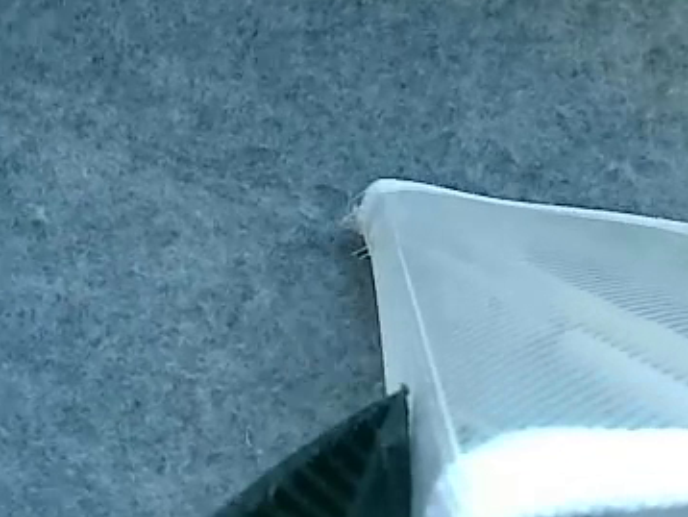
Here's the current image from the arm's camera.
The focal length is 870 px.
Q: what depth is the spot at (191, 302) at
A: approx. 30.5 cm
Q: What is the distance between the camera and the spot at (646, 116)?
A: approx. 29.3 cm
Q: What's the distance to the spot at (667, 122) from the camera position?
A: approx. 29.2 cm
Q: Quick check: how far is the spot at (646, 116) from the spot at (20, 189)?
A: approx. 21.7 cm
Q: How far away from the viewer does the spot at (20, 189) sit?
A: approx. 31.4 cm
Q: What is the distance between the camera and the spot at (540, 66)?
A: approx. 29.8 cm
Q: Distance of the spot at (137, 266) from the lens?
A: approx. 30.8 cm
